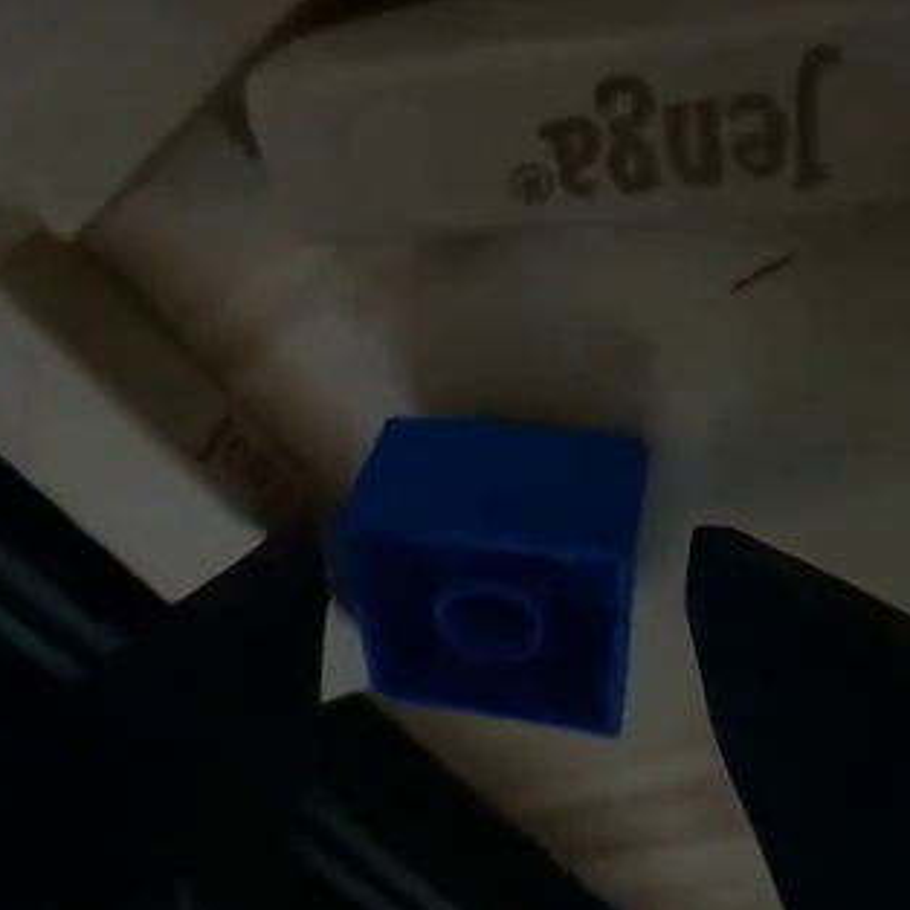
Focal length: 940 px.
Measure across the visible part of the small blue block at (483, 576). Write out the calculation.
Physical span ≈ 3.6 cm
Endpoints: (471, 711), (499, 422)
Span in the image = √((499 − 471)² + (711 − 422)²) = 290 px
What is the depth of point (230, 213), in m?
0.109
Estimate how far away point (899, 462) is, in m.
0.106
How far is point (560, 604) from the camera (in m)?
0.108
